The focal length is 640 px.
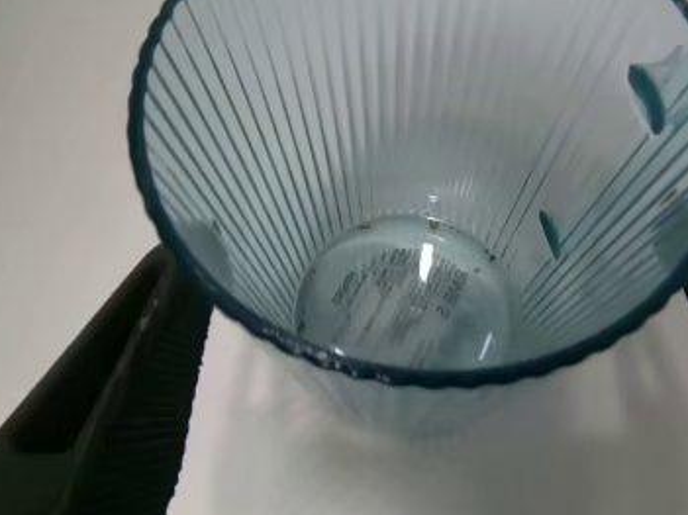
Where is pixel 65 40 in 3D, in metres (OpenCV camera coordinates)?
(-0.099, -0.078, 0.237)

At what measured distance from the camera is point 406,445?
0.18 metres

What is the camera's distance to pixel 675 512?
166 millimetres

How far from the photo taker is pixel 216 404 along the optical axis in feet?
0.60

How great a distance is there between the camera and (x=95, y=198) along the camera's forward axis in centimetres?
21.1

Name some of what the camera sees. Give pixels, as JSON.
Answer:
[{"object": "cup", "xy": [432, 175]}]

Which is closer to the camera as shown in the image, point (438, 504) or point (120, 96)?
point (438, 504)

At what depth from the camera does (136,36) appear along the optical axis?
9.35 inches

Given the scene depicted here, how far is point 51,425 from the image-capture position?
0.08 m

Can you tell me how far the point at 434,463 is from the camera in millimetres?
174

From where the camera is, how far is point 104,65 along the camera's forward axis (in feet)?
0.76

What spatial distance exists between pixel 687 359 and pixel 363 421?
9.9cm

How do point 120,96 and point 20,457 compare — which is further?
point 120,96

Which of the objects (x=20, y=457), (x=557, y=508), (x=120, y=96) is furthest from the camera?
(x=120, y=96)

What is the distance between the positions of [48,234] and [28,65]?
0.225 feet

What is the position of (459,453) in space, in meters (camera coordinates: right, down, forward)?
(0.033, 0.055, 0.175)

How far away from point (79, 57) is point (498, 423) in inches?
7.50

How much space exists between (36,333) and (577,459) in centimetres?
16.1
